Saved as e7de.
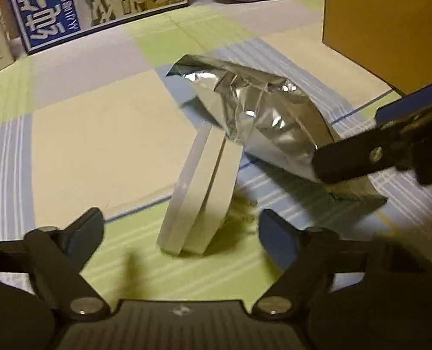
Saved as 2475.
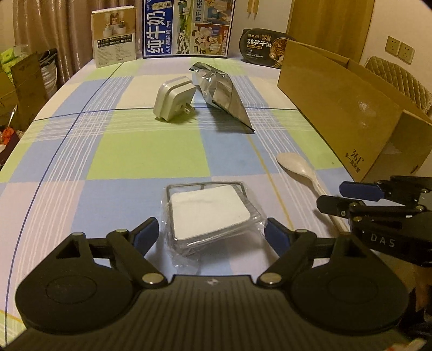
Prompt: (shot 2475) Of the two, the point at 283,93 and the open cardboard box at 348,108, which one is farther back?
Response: The point at 283,93.

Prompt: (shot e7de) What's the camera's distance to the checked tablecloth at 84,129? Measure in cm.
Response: 27.0 cm.

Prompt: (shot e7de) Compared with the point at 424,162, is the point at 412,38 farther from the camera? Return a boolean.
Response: True

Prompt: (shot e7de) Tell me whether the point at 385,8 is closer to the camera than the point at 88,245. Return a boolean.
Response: False

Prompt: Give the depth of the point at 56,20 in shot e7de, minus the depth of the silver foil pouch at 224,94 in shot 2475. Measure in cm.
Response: 10.8 cm.

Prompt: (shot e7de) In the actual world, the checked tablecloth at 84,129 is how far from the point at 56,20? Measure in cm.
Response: 23.2 cm.

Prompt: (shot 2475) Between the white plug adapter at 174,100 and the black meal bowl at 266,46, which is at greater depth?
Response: The black meal bowl.

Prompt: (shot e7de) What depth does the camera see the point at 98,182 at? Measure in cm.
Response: 22.8 cm.

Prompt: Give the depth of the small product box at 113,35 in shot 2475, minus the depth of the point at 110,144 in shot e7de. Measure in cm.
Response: 17.3 cm.

